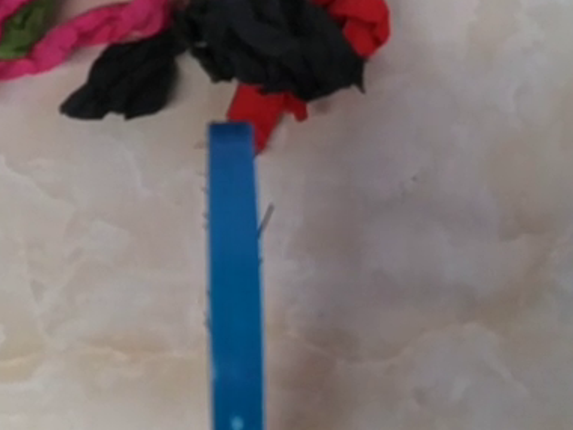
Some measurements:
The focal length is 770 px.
Q: Please report the distance between the lens and pixel [27, 154]. [mm]
A: 223
Q: Any idea how far pixel [356, 340] is from pixel [226, 311] in mm?
A: 84
Q: Hey, which is nearer the camera, pixel [226, 311] or pixel [412, 349]?
A: pixel [226, 311]
Q: Distance of pixel [389, 101] from the lens in mm?
A: 233
Q: Please determine how far apart pixel [27, 154] and pixel [412, 349] are. [mm]
A: 127
Q: From where this photo was taken, how far away is pixel [150, 362] in mm?
A: 215
